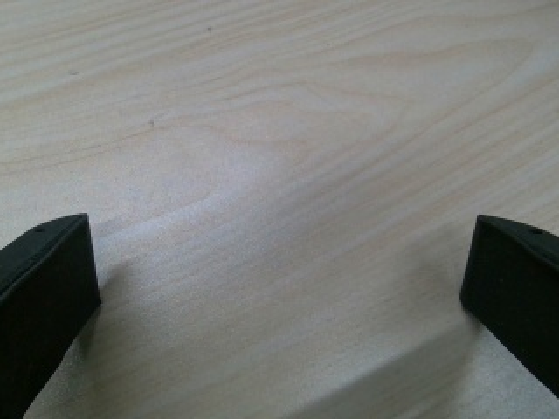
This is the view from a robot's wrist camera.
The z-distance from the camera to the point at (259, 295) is 13.5 cm.
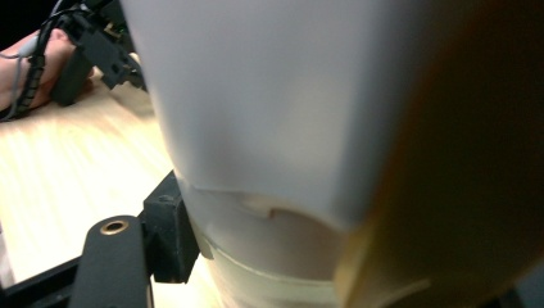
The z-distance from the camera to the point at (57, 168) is 24.5 cm.
